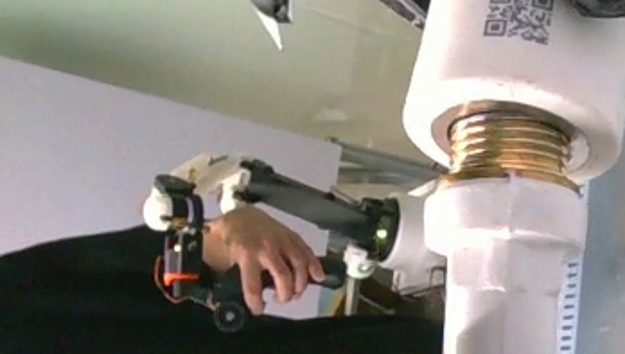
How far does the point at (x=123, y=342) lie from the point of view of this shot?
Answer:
41.8 inches
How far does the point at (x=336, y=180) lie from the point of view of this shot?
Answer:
87.9 inches
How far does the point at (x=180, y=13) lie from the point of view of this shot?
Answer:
78.5 inches
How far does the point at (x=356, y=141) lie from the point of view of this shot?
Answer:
94.0 inches
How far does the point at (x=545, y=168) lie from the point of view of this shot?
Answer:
4.8 inches
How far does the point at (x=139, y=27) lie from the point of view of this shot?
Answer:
80.3 inches
